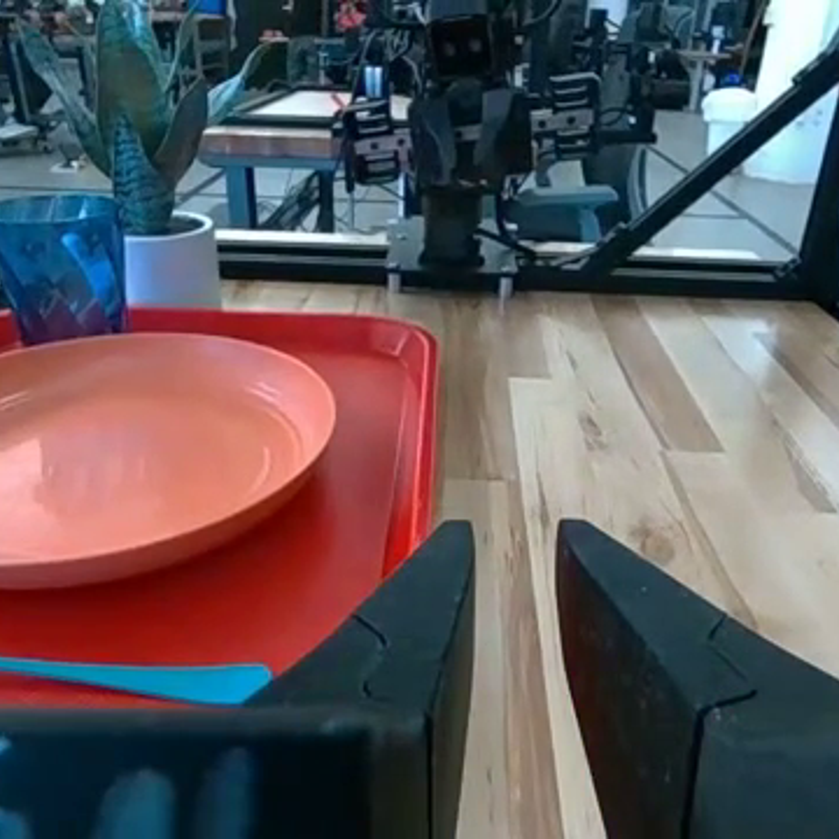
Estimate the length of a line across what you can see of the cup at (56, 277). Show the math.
Real size ≈ 9.5 cm
Endpoints: (45, 196), (65, 337)
Apparent size = √((65 - 45)² + (337 - 196)²) = 142 px
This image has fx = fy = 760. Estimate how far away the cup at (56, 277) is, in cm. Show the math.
Depth = focal length · real size / apparent size = 760 · 9.5 / 142 = 50.8 cm
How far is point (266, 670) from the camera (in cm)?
29.8
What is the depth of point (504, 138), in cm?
51.7
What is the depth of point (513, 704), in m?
0.294
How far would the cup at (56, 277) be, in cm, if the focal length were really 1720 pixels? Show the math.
Depth = focal length · real size / apparent size = 1720 · 9.5 / 142 = 115.1 cm
